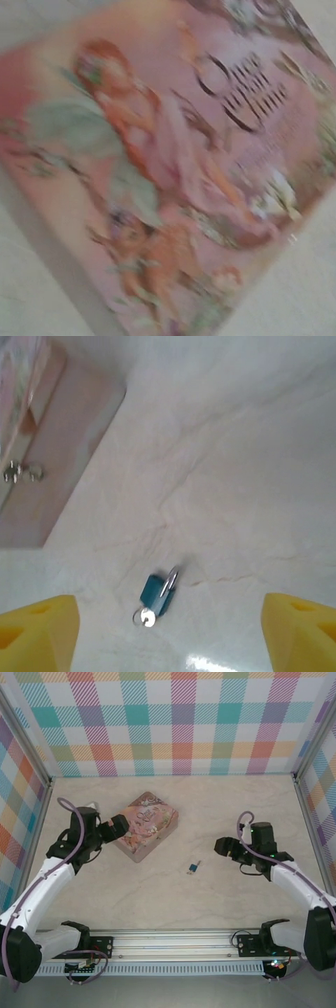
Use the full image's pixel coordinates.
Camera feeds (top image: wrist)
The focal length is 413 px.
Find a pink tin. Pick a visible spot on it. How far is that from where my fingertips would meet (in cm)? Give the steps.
Where the fingertips would meet: at (175, 282), depth: about 9.3 cm
Pink tin: at (157, 147), depth: about 22.5 cm
Forward = object depth - fingertip depth = 22.5 - 9.3 = 13.2 cm
Right of the fingertips: about -0.9 cm
Down from the fingertips: about -2.4 cm
Straight-line distance = sqrt(forward^2 + right^2 + down^2) = sqrt(13.2^2 + (-0.9)^2 + (-2.4)^2) = 13.4 cm
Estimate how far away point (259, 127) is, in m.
0.265
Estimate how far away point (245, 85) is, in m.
0.270
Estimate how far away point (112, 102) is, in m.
0.221
